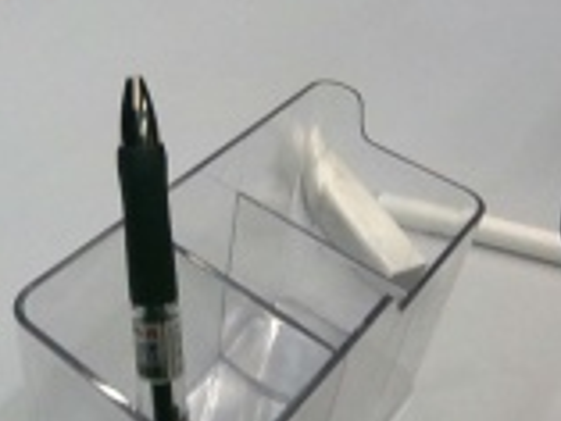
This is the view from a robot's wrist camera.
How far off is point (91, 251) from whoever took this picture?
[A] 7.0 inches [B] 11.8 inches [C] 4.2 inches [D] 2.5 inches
A
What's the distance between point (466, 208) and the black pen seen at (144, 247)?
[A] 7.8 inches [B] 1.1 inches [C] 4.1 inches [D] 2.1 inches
C
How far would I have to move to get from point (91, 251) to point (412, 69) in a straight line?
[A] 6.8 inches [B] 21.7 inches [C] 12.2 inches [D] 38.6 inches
C
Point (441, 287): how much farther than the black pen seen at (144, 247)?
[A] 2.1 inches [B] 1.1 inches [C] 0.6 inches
A
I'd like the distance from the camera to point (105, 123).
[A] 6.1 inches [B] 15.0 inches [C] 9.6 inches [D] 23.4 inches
B
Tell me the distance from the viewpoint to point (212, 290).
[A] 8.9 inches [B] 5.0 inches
A
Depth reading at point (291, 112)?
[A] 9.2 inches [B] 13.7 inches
A
